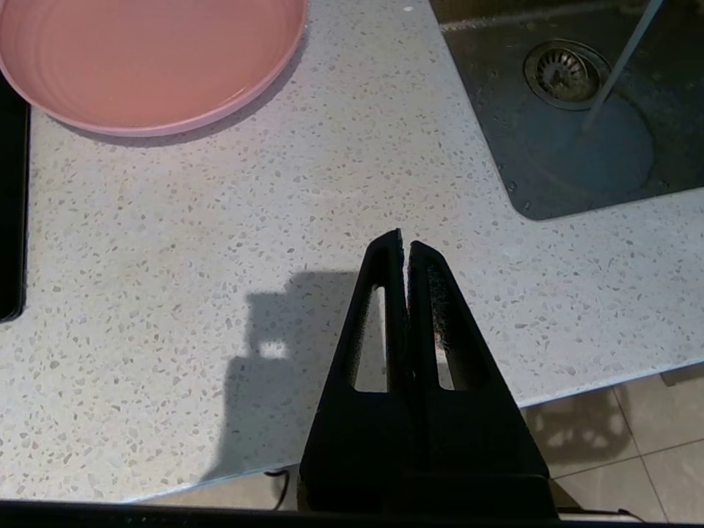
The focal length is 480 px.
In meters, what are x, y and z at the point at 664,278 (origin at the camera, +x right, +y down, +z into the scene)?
(0.188, 0.009, 0.288)

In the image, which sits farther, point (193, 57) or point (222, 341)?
point (193, 57)

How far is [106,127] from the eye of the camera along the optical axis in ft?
0.975

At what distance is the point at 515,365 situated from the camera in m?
0.265

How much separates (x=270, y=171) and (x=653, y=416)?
3.453 ft

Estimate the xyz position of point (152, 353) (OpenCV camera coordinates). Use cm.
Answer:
(-11.0, 5.0, 26.4)

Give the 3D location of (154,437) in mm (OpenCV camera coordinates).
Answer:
(-103, 91, 248)

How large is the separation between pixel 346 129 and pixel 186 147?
10.6cm

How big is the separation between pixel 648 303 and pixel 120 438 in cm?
30.5

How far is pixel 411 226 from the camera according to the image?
0.296 m

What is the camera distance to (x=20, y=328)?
0.878ft

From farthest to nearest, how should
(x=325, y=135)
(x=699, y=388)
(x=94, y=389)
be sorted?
(x=699, y=388) → (x=325, y=135) → (x=94, y=389)

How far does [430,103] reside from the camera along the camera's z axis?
33.7 centimetres

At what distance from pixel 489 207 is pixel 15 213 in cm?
29.1

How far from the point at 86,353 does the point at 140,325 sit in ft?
0.103

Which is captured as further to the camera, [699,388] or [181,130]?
[699,388]

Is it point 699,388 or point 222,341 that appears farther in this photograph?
point 699,388

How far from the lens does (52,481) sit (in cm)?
23.9

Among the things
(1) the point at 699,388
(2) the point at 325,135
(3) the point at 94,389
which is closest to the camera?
(3) the point at 94,389

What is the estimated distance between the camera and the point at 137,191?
0.302m

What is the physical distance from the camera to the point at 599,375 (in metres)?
0.265

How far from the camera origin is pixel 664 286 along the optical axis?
0.937ft

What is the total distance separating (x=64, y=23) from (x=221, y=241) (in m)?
0.211
